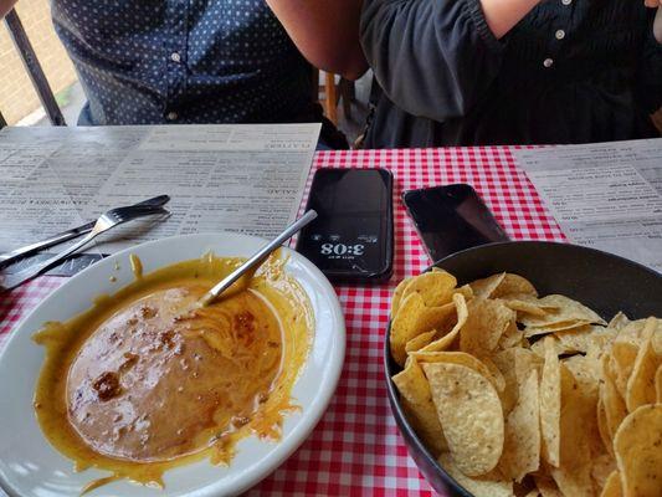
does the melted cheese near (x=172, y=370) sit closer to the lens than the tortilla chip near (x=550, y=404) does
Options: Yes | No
No
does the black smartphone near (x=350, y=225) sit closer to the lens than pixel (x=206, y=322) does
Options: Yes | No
No
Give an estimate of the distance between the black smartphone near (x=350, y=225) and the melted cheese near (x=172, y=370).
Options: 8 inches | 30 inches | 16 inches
8 inches
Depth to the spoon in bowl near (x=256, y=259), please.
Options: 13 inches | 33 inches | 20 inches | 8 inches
20 inches
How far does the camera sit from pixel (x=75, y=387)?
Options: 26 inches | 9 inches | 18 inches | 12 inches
18 inches
